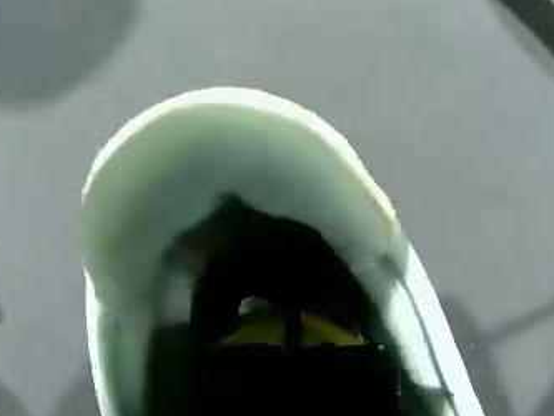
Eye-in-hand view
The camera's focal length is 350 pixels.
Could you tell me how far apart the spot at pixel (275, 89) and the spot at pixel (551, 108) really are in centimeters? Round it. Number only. 20
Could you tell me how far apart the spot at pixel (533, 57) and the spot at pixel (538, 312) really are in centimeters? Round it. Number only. 20
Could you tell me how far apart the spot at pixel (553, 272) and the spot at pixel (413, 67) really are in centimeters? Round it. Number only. 15
